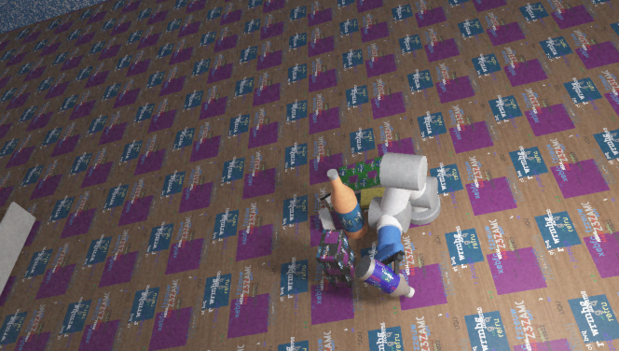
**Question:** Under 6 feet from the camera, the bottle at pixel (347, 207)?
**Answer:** Yes

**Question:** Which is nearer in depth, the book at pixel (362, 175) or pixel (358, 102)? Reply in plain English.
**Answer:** Of the book at pixel (362, 175) and pixel (358, 102), the shallower in depth is the book at pixel (362, 175).

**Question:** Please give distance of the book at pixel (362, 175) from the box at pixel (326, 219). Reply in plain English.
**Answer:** As the crow flies, the book at pixel (362, 175) to the box at pixel (326, 219) is 0.8 feet.

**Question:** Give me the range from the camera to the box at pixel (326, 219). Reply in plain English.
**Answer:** The picture puts the box at pixel (326, 219) at a depth of 5.1 feet.

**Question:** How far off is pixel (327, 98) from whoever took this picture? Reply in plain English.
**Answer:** Pixel (327, 98) appears at a camera distance of 6.7 feet.

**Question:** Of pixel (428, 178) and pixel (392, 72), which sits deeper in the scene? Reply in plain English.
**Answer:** Looking at pixel (428, 178) and pixel (392, 72), the one further back is pixel (392, 72).

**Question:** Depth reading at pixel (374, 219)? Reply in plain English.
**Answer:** The distance from the camera to pixel (374, 219) comes out to 4.6 feet.

